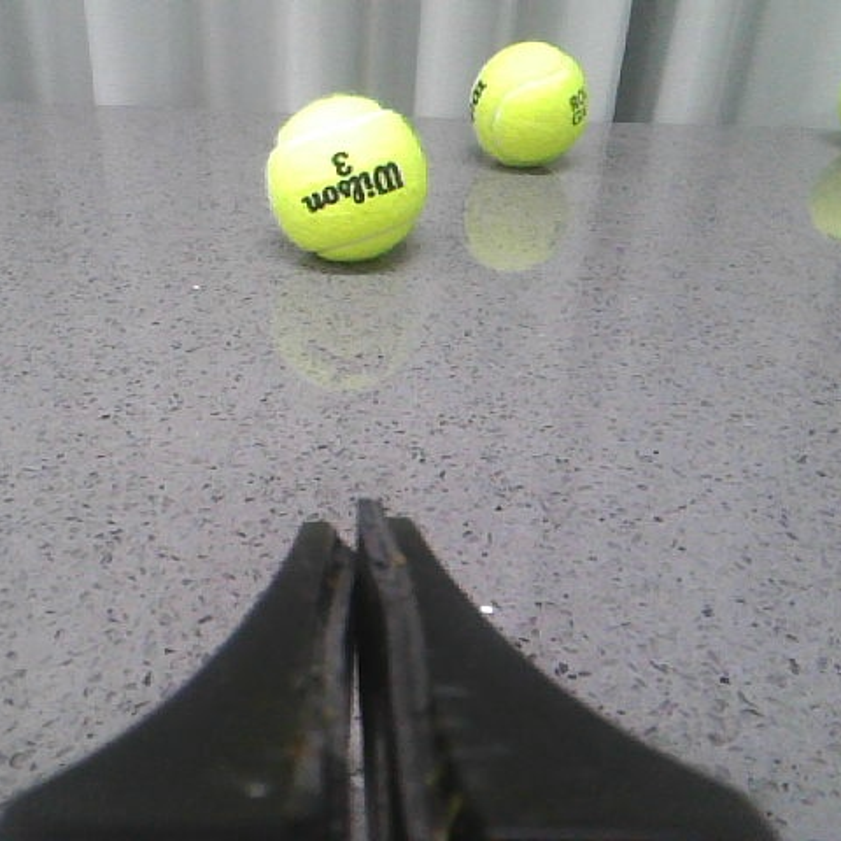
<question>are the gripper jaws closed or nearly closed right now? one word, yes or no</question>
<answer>yes</answer>
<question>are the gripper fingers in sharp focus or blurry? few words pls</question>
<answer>blurry, out of focus</answer>
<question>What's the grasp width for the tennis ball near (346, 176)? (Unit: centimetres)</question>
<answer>6.6</answer>
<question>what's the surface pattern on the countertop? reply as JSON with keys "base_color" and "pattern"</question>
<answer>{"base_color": "grey", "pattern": "dark speckles"}</answer>
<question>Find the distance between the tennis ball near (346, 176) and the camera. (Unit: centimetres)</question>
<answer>34.3</answer>
